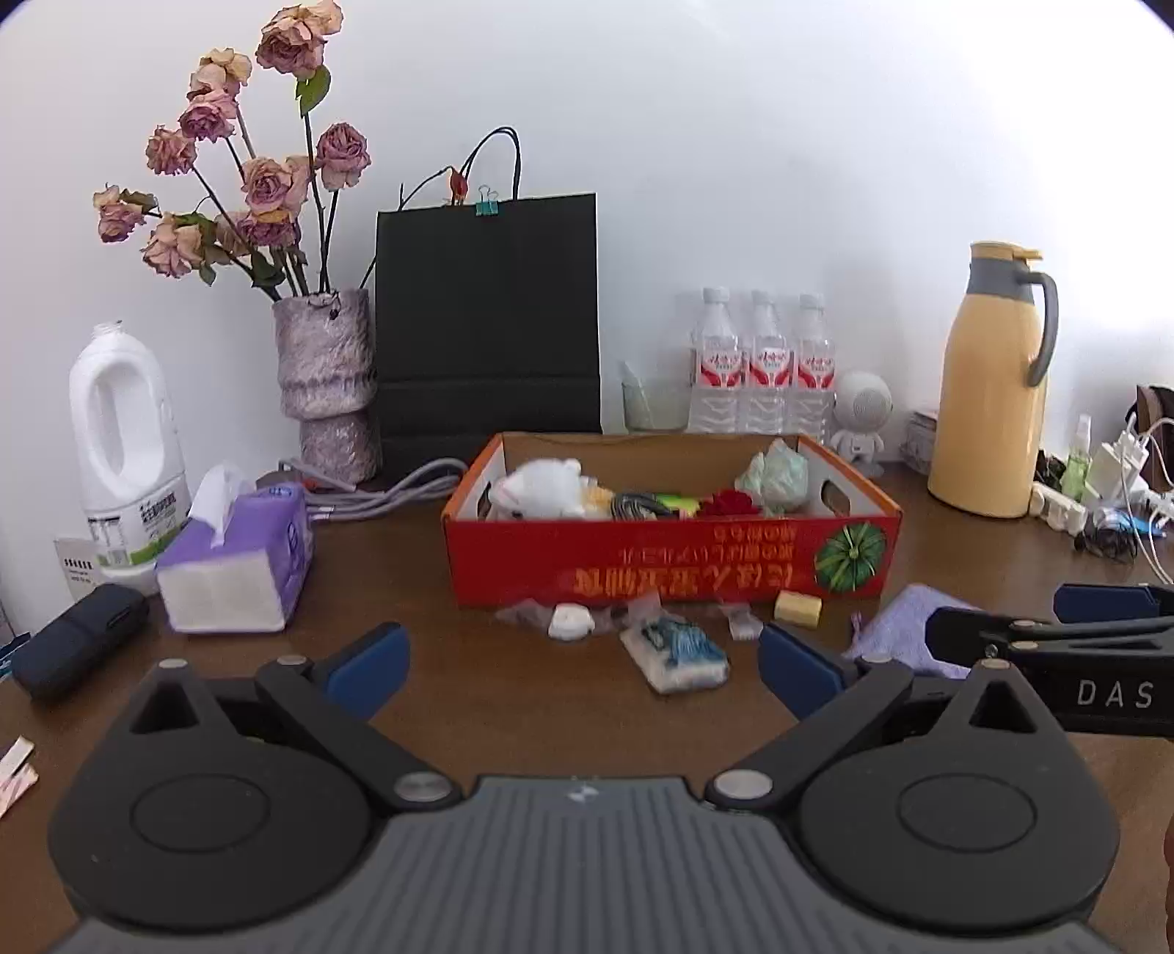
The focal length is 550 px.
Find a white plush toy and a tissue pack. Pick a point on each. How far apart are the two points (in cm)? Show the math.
White plush toy: pixel (544, 488), depth ≈ 35.0 cm
Tissue pack: pixel (242, 584), depth ≈ 31.8 cm
Difference in the image plane ≈ 21.8 cm
Depth difference = 35.0 − 31.8 = 3.2 cm
Total distance = √(difference in the image plane² + depth difference²) = √(21.8² + 3.2²) = 22.0 cm
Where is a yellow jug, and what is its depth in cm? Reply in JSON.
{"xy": [996, 359], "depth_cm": 45.7}
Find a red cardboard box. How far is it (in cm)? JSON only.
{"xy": [833, 548], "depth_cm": 35.6}
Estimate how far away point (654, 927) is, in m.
0.04
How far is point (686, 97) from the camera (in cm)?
55.5
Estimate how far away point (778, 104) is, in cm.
55.2
